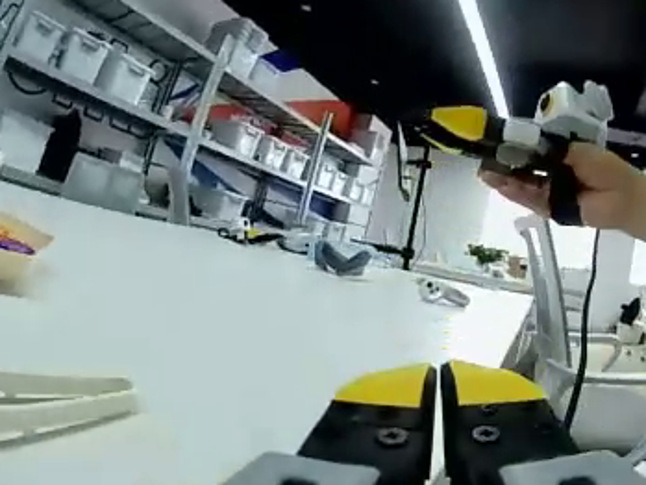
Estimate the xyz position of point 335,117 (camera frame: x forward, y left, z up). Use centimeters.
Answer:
(477.7, -12.7, 156.1)

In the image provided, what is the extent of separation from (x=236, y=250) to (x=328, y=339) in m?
0.763

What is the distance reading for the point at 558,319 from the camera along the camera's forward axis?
2.319 feet

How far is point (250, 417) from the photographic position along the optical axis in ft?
0.751

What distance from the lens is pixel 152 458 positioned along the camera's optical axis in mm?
157

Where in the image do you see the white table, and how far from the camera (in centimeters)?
[202,339], 34.9 centimeters

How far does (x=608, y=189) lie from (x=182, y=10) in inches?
137.06

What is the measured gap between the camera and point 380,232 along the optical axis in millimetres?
5337

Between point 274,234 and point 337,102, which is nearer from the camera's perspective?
point 274,234

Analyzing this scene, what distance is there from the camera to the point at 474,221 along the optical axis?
4.889m

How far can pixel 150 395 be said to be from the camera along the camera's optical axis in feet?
0.716

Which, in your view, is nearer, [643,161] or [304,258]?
[304,258]

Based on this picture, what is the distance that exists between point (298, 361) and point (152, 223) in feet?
3.578

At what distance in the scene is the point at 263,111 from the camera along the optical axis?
3556 mm

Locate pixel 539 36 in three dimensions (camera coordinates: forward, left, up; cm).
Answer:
(262.3, -178.0, 177.1)

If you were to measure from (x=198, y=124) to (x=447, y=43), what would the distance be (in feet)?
7.962

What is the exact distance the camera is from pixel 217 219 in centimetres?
309.3
